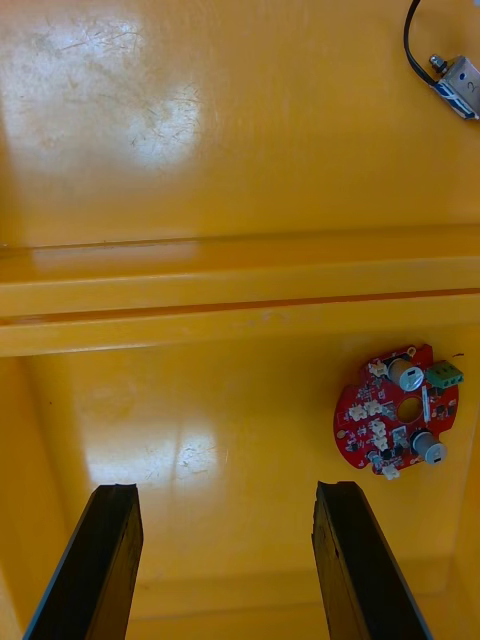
Operator: At what distance from the camera does pixel (84, 232) appear? Tell me briefly.
Robot: Looks like 22.3 cm.
Operator: At what distance from the camera does pixel (427, 435) appear? Tell me briefly.
Robot: Depth: 26.2 cm.
Operator: What distance is the round red circuit board at pixel (396, 422) from the camera at? Tell me briefly.
Robot: 25.9 cm from the camera.
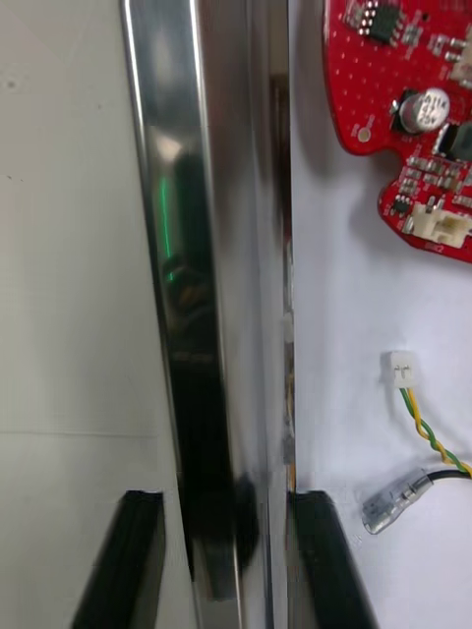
Operator: At what distance from the camera does the white plug at pixel (402, 370) appear? Tell me briefly.
Robot: Looks like 9.4 cm.
Operator: At what distance from the camera does pixel (72, 418) appear? Tell me briefly.
Robot: Depth: 10.9 cm.
Operator: What distance is pixel (143, 253) from the camera at? Tell me briefly.
Robot: 9.3 cm from the camera.
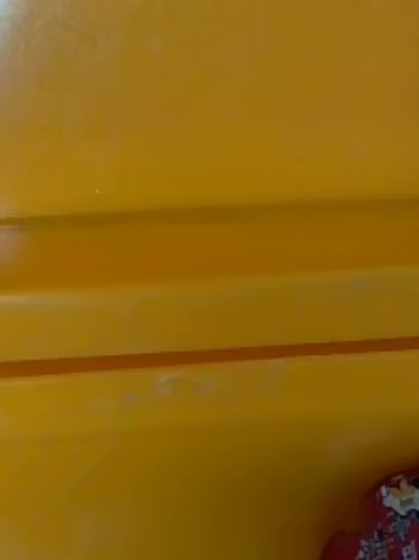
Operator: At what distance from the camera does pixel (137, 124) appear? Tell me briefly.
Robot: Looks like 22.6 cm.
Operator: At what distance from the camera does the yellow bins at pixel (24, 311) appear? Tell me briefly.
Robot: Depth: 16.8 cm.
Operator: What distance is pixel (109, 484) from the camera at? Tell me briefly.
Robot: 24.4 cm from the camera.
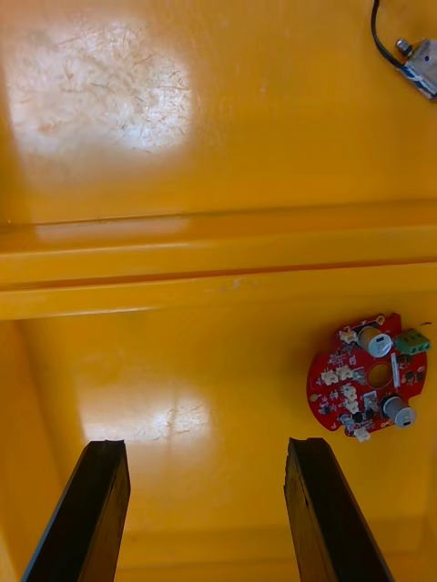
Operator: At what distance from the camera does pixel (244, 459) appear? Tell me briefly.
Robot: Looks like 28.0 cm.
Operator: At what distance from the camera does pixel (338, 411) appear? Tell me briefly.
Robot: Depth: 25.2 cm.
Operator: What distance is the yellow bin at pixel (136, 392) from the camera at? Tell me briefly.
Robot: 26.1 cm from the camera.
